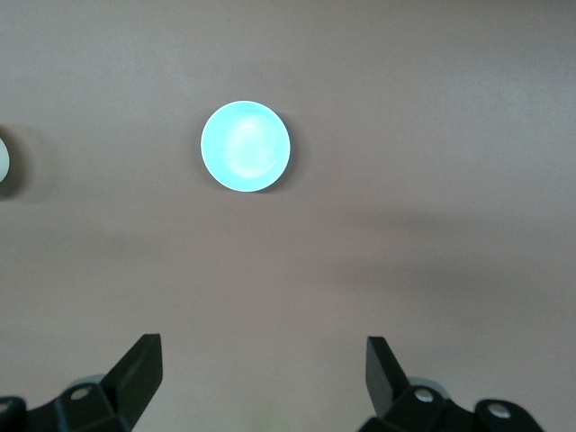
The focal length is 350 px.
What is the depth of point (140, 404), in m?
0.13
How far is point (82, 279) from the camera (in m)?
0.56
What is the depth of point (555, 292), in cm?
55.0
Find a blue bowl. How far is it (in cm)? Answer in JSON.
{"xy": [245, 145], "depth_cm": 50.4}
